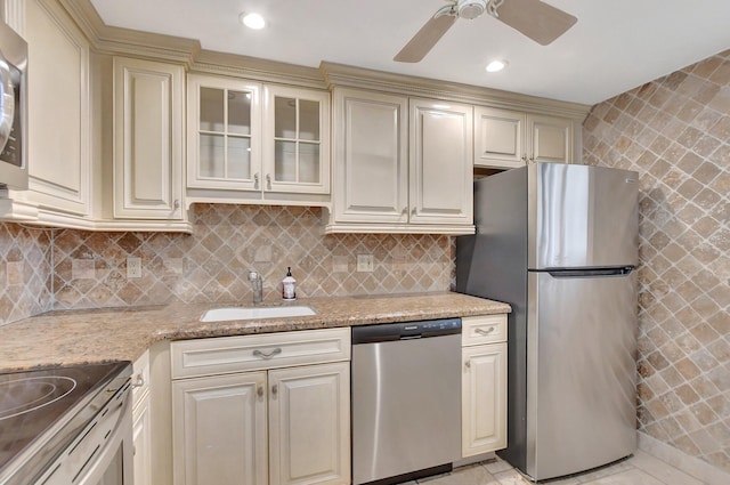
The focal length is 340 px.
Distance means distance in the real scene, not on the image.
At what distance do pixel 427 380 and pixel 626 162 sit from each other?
6.30ft

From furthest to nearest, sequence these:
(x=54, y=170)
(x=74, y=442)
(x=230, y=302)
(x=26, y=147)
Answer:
(x=230, y=302)
(x=54, y=170)
(x=26, y=147)
(x=74, y=442)

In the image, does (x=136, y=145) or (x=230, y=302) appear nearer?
(x=136, y=145)

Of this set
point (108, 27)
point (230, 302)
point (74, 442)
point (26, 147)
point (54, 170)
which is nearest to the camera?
point (74, 442)

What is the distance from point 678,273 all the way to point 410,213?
1564mm

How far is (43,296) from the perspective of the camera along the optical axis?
67.8 inches

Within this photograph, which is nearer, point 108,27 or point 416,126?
point 108,27

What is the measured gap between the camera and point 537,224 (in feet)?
5.90

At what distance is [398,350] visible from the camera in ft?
5.64

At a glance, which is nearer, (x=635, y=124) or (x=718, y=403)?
(x=718, y=403)

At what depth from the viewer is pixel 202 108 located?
1.82m

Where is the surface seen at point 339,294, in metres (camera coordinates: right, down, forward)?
(-0.17, 0.35, 2.27)

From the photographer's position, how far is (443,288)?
8.29 feet

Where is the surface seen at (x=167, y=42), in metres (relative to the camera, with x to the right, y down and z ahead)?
(-0.96, -0.97, 1.66)

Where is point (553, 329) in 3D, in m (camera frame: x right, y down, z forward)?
(1.01, 0.46, 1.83)

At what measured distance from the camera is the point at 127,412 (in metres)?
1.04

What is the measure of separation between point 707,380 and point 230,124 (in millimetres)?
2901

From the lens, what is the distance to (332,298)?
87.0 inches

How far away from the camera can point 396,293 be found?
239 cm

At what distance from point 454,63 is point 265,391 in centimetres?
195

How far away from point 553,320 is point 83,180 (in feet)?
7.74

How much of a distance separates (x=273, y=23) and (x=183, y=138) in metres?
0.71

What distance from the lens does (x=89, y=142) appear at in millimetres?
1542
